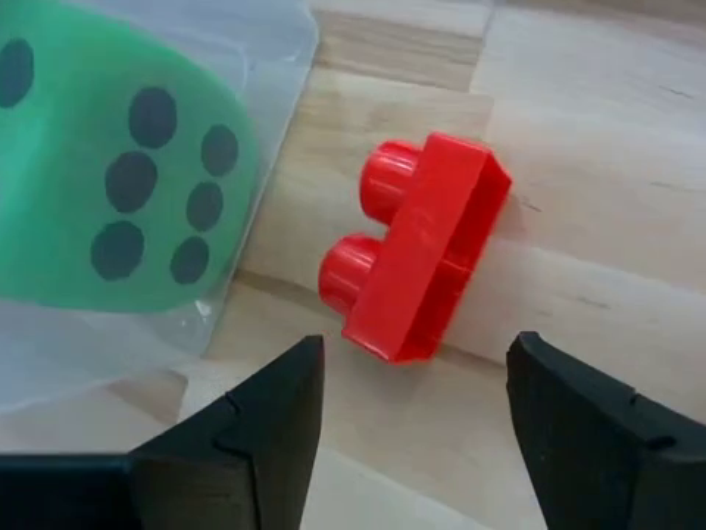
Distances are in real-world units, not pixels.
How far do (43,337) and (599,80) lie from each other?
0.847 ft

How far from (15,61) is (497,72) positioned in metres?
0.137

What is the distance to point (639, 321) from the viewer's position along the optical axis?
0.442 ft

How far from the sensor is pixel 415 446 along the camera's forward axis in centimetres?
15.7

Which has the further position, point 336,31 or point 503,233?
point 336,31

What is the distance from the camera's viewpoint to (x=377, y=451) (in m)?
0.162

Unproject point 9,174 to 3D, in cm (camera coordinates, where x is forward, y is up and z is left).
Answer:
(11.5, 2.1, 8.1)

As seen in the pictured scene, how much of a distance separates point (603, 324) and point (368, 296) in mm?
71

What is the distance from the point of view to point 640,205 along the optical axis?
137 millimetres

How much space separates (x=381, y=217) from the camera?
148 mm

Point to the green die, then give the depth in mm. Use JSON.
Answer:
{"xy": [56, 162], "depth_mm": 115}

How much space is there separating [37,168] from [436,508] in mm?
149

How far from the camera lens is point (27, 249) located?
4.65 inches

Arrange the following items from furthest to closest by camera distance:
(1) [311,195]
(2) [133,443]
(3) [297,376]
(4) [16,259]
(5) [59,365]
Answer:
(5) [59,365]
(2) [133,443]
(1) [311,195]
(4) [16,259]
(3) [297,376]

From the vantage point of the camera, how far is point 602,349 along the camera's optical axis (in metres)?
0.138

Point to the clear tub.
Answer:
(261, 102)

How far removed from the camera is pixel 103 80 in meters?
0.116

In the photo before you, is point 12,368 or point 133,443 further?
point 12,368

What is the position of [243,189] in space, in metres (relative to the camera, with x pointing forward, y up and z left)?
(0.175, 0.028, 0.040)

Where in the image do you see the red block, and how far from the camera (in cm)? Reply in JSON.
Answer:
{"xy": [416, 242], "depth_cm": 13.1}
